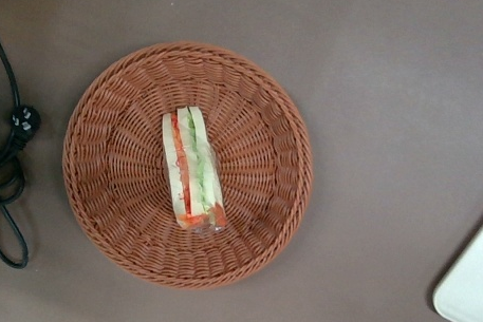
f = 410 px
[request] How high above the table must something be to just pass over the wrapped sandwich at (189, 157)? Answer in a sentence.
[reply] Measured up from the table, the highest point of the wrapped sandwich at (189, 157) is at 0.130 meters.
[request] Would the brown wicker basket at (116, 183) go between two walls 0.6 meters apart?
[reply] Yes.
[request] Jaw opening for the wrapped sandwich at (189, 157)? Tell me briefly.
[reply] For the wrapped sandwich at (189, 157), the width is 0.052 meters.
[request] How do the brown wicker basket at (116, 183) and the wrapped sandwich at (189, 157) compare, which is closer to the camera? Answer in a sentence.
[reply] The brown wicker basket at (116, 183) and the wrapped sandwich at (189, 157) differ in depth, and the closer of them is the wrapped sandwich.
